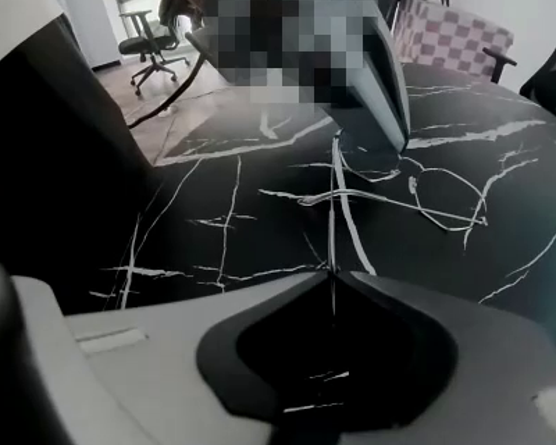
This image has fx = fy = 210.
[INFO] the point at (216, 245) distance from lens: 16.6 cm.
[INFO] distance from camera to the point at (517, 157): 14.1 cm.
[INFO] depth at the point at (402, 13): 72.1 cm.
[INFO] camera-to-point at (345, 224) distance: 15.5 cm.
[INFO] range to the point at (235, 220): 17.3 cm.
